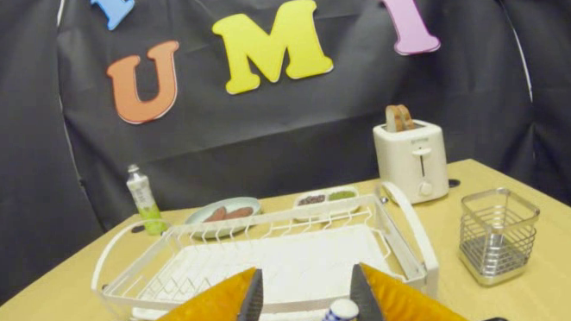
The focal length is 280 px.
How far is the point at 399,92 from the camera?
2.542ft

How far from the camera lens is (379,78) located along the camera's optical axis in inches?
30.09

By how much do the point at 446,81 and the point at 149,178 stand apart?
1069 mm

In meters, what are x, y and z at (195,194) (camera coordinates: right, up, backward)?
(-0.306, -0.131, -0.900)

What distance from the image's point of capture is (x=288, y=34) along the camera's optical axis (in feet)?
2.538

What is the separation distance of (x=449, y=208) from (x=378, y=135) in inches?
9.66

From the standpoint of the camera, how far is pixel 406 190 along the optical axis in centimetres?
50.1

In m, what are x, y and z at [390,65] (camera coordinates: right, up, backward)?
(0.312, 0.332, -0.752)

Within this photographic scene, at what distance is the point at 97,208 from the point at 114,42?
2.456ft

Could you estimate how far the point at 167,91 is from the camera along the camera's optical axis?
0.833m

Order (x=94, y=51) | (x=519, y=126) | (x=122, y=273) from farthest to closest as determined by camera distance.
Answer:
1. (x=94, y=51)
2. (x=519, y=126)
3. (x=122, y=273)

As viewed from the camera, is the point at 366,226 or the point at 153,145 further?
the point at 153,145

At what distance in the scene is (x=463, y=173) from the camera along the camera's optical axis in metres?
0.573

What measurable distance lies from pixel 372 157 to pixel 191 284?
2.129 feet

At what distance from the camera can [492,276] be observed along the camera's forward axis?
0.205 meters

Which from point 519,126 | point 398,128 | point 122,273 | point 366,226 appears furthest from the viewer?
point 519,126

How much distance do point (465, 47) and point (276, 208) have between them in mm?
839

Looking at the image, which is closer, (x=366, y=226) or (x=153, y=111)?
(x=366, y=226)

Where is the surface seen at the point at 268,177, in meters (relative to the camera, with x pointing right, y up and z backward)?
(-0.052, -0.060, -0.861)

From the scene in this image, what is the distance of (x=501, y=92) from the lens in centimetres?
69.8

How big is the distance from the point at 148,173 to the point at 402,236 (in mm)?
869

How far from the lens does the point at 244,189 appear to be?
2.879 feet

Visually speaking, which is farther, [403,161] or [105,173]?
[105,173]
